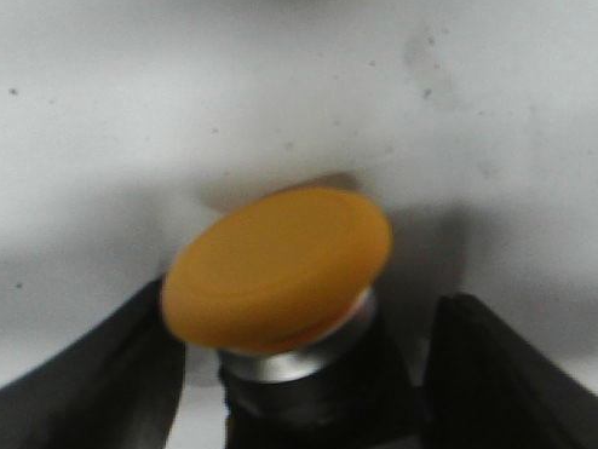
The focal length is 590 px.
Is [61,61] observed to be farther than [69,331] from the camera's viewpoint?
No

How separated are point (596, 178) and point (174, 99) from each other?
0.266ft

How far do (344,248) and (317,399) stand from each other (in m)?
0.025

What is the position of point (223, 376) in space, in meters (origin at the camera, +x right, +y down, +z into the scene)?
(-0.013, 0.026, 0.105)

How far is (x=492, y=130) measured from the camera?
0.109 metres

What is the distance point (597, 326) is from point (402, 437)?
0.055 m

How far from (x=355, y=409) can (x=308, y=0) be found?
0.070 meters

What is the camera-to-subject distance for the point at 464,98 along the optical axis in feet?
0.351

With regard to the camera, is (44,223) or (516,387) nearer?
(516,387)

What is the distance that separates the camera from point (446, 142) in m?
0.110

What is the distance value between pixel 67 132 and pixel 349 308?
0.059 meters

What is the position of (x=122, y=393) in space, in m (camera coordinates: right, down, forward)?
(-0.025, 0.024, 0.088)

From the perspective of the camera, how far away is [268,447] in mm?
103

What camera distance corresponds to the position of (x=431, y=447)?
104mm

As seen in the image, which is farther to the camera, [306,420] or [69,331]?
[69,331]

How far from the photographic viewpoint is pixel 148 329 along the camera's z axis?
0.322 feet

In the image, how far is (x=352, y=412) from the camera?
0.331 ft

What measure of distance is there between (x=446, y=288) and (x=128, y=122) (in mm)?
70

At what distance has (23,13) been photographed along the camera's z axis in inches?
3.91

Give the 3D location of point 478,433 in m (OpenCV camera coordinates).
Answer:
(0.029, 0.033, 0.096)

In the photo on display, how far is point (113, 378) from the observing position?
0.085 m
